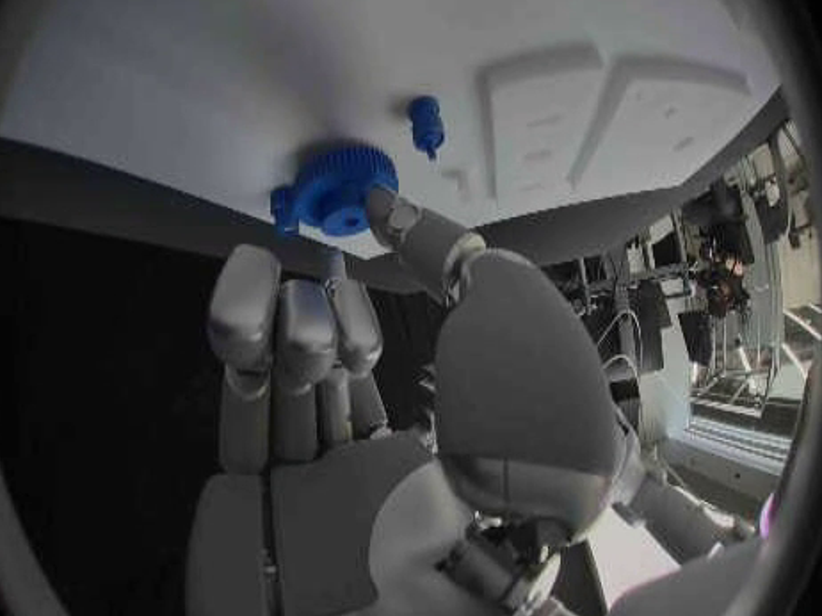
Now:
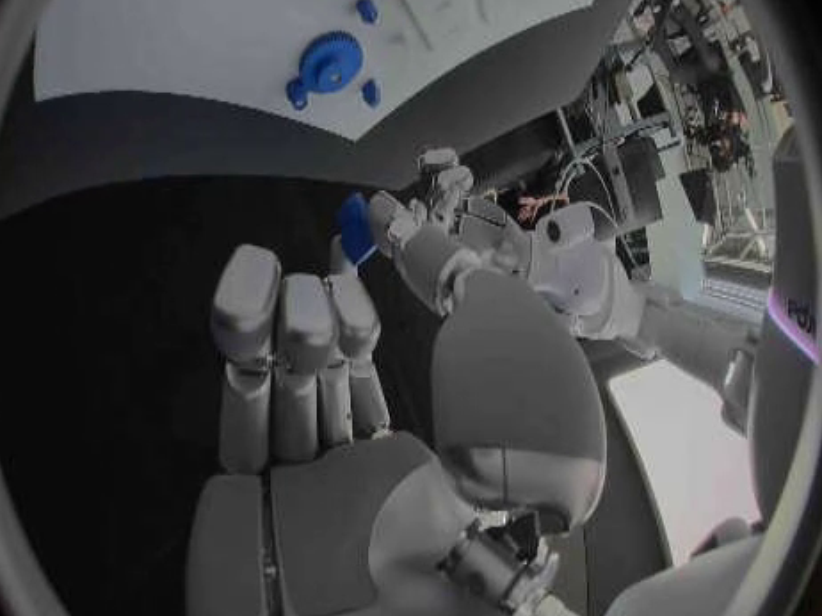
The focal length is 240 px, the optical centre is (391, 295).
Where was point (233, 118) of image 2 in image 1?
[198, 206]
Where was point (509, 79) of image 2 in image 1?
[558, 233]
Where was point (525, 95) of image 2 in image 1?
[564, 246]
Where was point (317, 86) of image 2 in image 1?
[317, 216]
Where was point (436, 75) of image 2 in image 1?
[485, 221]
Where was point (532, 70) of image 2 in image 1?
[584, 229]
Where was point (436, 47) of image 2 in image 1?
[502, 197]
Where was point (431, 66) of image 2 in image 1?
[483, 212]
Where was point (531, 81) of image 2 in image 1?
[577, 237]
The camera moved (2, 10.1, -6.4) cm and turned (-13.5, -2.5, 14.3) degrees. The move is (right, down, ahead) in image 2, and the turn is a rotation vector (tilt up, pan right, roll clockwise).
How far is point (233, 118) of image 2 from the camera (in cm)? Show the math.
Same point in image 1: (198, 206)
Lens distortion: too large to triangulate
Depth ≈ 19.3 cm
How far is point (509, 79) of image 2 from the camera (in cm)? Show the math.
Same point in image 1: (558, 233)
Lens distortion: too large to triangulate
Depth ≈ 32.6 cm
